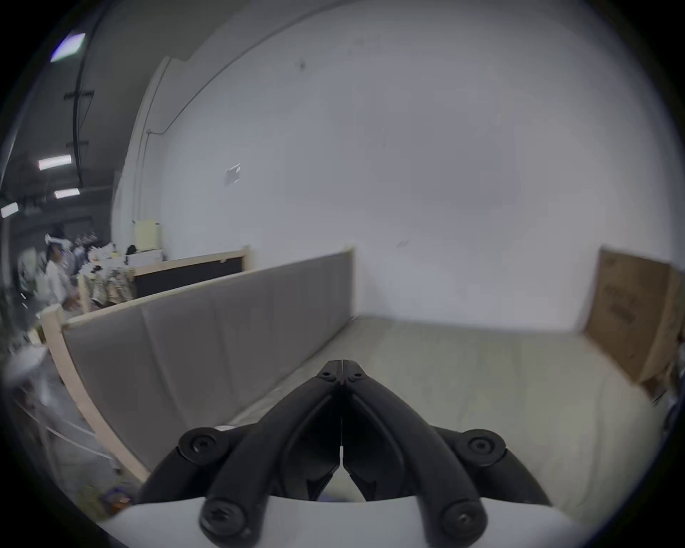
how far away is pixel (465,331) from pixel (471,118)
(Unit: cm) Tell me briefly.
The distance from pixel (471,118) to pixel (465,331) is 108.8 cm.

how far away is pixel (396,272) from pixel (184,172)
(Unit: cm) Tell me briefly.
The distance from pixel (184,172) to pixel (396,272) is 264.9 cm.

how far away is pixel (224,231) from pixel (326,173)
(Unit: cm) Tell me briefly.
The distance from pixel (326,173) to pixel (224,231) is 106.1 cm.

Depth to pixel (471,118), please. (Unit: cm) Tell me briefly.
The depth of pixel (471,118) is 68.7 cm.

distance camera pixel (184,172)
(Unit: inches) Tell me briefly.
From where the picture was taken, pixel (184,172) is about 69.9 in away.

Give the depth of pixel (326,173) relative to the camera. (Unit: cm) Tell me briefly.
The distance between the lens and pixel (326,173) is 108.2 cm.

